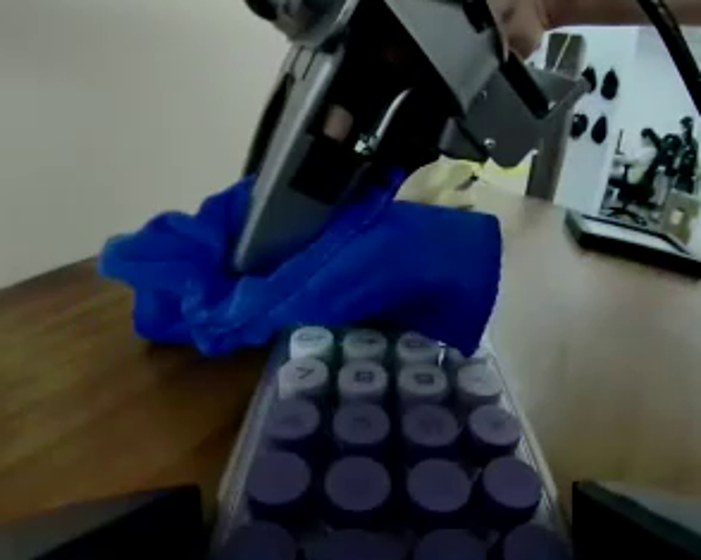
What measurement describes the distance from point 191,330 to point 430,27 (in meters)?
0.142

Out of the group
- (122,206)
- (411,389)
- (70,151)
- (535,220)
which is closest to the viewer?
(411,389)

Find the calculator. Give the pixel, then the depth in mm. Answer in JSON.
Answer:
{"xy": [385, 484], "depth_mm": 92}

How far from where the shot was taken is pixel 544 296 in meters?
0.228

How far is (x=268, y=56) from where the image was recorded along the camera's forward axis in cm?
33.6

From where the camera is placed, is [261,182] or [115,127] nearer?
[261,182]

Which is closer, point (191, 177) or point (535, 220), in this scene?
point (191, 177)

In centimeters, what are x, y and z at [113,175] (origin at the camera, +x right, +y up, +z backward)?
(-19.5, 8.8, -27.1)

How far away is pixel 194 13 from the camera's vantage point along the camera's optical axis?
271mm

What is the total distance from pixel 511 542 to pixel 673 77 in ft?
13.132

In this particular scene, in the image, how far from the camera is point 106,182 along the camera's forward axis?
0.882 ft

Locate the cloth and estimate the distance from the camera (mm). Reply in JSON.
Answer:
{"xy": [313, 275], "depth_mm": 141}

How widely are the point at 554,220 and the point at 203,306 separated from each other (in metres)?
0.446

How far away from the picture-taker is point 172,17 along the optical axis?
10.23 inches

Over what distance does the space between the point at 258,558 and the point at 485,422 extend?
78 mm

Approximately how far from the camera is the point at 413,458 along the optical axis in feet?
0.334

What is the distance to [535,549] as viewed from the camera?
73 mm

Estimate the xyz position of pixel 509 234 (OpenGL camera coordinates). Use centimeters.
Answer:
(16.2, 4.9, -35.0)

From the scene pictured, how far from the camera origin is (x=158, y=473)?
109mm
